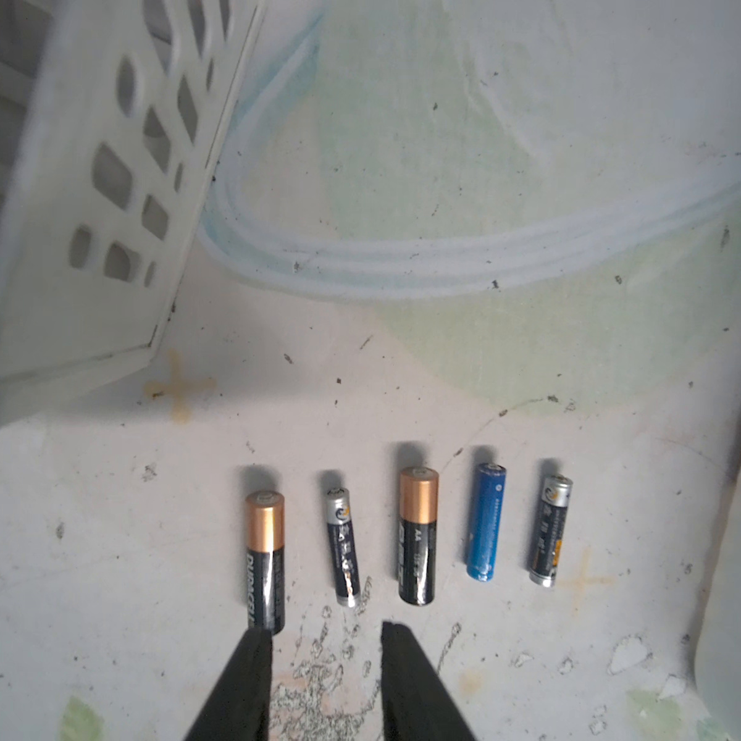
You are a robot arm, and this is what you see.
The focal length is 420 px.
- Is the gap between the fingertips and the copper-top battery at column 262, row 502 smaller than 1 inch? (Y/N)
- N
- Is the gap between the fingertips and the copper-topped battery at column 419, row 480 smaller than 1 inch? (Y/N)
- N
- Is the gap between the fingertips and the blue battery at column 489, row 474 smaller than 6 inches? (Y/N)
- Y
